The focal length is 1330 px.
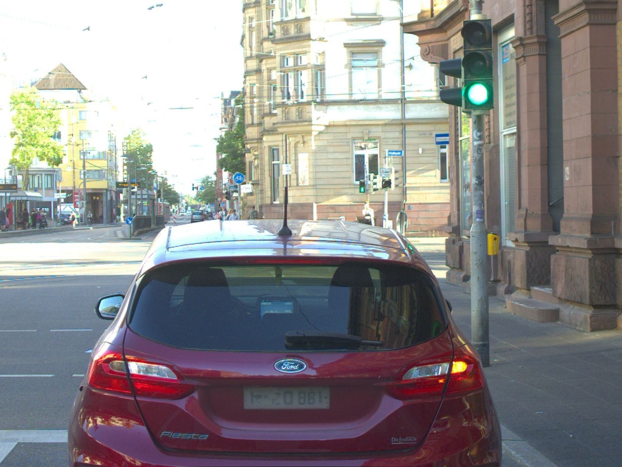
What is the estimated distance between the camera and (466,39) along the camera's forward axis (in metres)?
23.4

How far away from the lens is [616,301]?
1428cm

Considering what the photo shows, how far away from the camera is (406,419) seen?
15.4 feet

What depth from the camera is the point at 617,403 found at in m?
9.78

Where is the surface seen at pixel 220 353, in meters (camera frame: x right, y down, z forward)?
(-0.31, 0.42, 4.62)

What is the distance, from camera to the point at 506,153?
19700 mm

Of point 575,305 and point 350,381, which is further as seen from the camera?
point 575,305

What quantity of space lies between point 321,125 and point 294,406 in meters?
57.6

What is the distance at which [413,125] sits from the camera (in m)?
62.4

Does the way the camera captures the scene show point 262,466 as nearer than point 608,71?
Yes

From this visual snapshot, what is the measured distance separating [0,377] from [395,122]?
2010 inches

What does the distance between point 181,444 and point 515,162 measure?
15423 millimetres

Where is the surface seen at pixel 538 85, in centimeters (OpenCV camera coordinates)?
(294, -190, 1727)

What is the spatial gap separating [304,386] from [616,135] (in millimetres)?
10372

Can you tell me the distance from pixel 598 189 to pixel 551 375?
3.45m

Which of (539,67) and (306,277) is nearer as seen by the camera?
(306,277)

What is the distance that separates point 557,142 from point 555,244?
4.30ft

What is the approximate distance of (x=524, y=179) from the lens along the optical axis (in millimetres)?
19712

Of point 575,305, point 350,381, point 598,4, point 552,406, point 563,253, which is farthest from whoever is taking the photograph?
point 563,253

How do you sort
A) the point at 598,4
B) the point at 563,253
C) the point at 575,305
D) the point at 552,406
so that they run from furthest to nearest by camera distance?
the point at 563,253, the point at 575,305, the point at 598,4, the point at 552,406

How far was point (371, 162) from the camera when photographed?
62836 mm

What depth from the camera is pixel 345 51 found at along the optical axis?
62.5 metres

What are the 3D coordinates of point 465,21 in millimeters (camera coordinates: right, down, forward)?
(2680, -3634, 23071)
